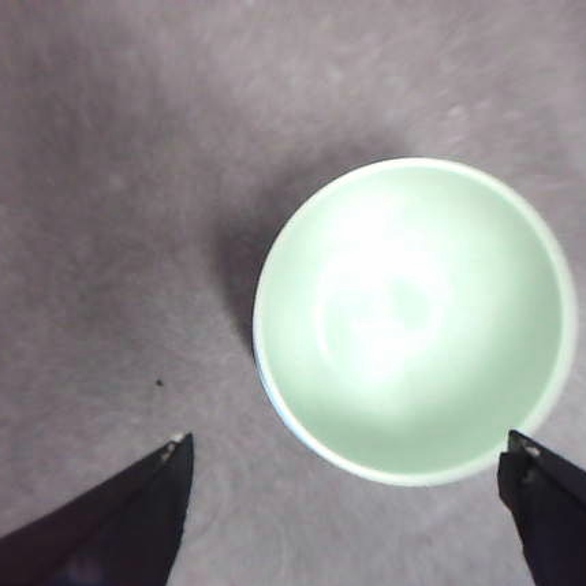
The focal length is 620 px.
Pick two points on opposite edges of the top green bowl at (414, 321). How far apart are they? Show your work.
Actual span ~ 15.3 cm
Edges: (415, 159), (415, 486)
Span in pixels = 486 - 159 = 327 px
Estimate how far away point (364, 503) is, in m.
0.34
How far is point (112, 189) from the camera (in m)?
0.33
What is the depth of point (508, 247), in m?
0.32
